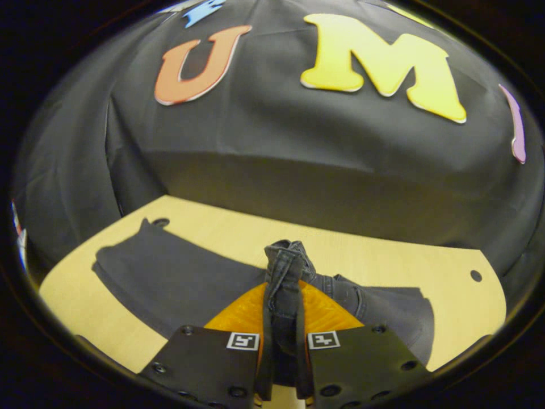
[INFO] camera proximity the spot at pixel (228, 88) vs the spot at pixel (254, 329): The spot at pixel (254, 329).
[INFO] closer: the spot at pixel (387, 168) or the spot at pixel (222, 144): The spot at pixel (387, 168).
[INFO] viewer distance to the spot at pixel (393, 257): 42 cm.
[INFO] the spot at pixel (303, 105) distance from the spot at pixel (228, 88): 21 cm.
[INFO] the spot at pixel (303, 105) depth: 37 cm.
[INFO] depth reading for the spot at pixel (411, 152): 34 cm.
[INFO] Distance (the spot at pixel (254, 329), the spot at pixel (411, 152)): 49 cm.
